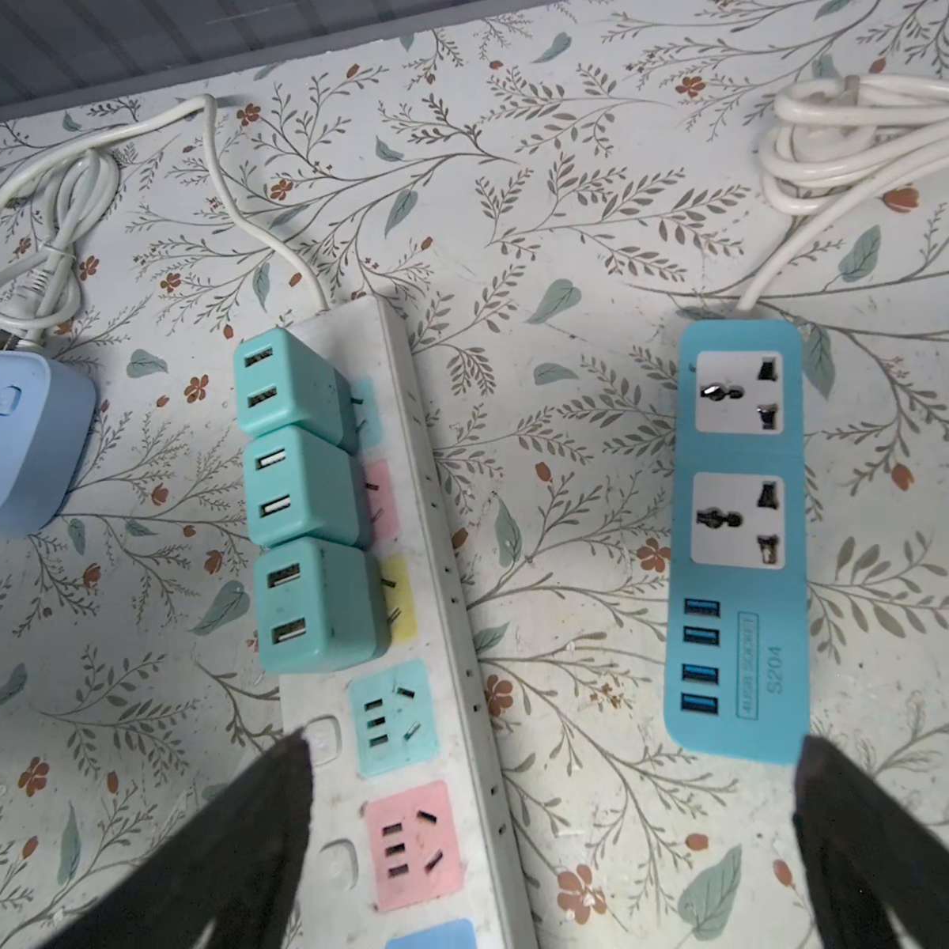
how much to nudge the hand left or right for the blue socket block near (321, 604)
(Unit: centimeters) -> left: 7.7
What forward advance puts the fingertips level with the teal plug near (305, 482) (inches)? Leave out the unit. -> 4.4
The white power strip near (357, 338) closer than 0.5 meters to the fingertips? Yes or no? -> yes
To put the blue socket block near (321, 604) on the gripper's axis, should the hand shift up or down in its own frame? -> down
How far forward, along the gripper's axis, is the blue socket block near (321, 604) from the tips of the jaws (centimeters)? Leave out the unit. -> 8.1
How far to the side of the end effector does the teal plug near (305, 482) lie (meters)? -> left: 0.089
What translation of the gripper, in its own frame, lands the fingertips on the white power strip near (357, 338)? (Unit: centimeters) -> left: 9.4, up: 2.0 and forward: 20.1
